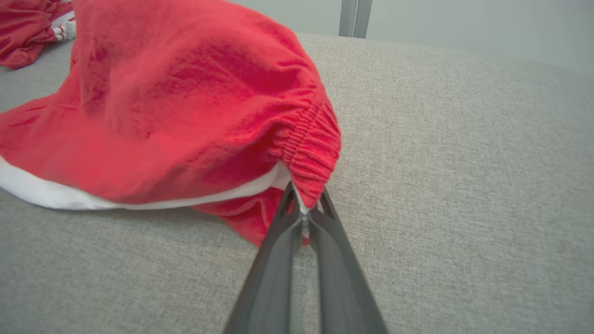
Prompt: Let me know the depth of the gathered elastic waistband near (310, 149). (in inches)
Response: 3.3 in.

Prompt: depth of the spot at pixel (130, 274)
(in inches)
Response: 4.9 in.

Prompt: Please give distance of the spot at pixel (455, 97) from the gathered elastic waistband near (310, 149). (in inches)
Response: 8.2 in.

